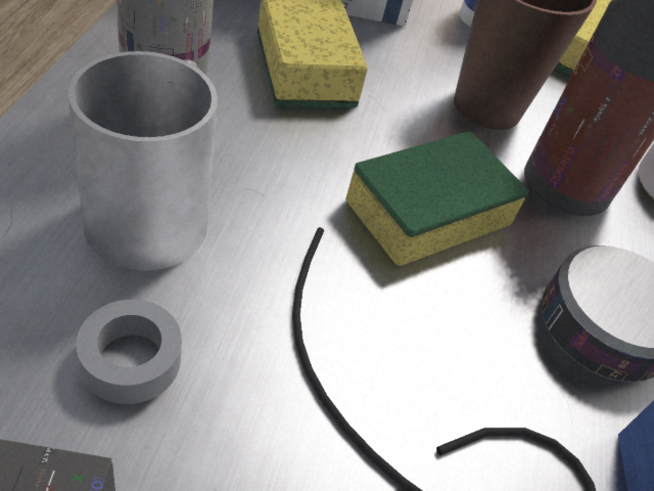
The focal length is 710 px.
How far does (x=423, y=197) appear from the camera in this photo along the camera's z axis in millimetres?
452

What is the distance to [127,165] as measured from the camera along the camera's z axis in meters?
0.356

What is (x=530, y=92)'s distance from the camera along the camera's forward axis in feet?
1.792

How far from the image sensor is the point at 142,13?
0.429 m

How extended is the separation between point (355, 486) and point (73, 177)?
0.864ft

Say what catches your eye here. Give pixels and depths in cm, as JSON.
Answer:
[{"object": "mug", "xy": [143, 176], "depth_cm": 36.2}, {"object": "sponge", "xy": [311, 53], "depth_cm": 52.9}]

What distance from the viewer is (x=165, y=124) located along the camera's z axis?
1.398 feet

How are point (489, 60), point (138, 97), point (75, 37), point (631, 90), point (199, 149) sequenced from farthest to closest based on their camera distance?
point (75, 37), point (489, 60), point (631, 90), point (138, 97), point (199, 149)

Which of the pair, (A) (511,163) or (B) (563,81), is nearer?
(A) (511,163)

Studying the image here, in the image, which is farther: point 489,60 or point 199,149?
point 489,60

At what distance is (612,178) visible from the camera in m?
0.495

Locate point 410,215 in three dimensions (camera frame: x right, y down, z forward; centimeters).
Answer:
(5.2, -1.9, 43.9)

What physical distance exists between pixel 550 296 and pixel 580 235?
9.0 cm

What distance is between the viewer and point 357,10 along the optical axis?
2.116 ft

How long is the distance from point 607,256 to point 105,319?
0.304 metres

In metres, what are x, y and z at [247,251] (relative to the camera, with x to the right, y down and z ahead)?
(-0.050, 0.004, 0.442)

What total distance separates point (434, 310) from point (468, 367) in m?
0.043

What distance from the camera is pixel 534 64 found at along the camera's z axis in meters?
0.520
